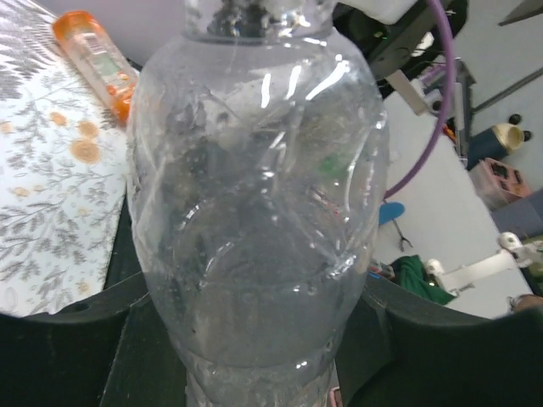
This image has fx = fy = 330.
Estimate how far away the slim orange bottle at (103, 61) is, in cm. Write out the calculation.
Physical span ≈ 6.6 cm
Endpoints: (84, 76), (118, 50)
Span in pixels = sqrt((118 - 84)^2 + (76 - 50)^2) = 43 px
Distance from the camera = focal length * physical span / span in pixels = 330 * 6.6 / 43 = 50.7 cm
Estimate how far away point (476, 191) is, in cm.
205.1
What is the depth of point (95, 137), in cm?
48.0
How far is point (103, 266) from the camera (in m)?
0.403
